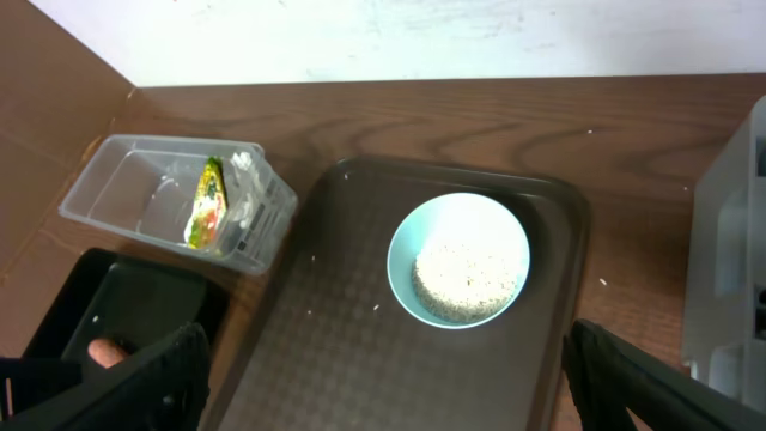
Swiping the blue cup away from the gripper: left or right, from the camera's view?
Right.
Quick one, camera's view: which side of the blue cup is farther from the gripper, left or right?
Right.
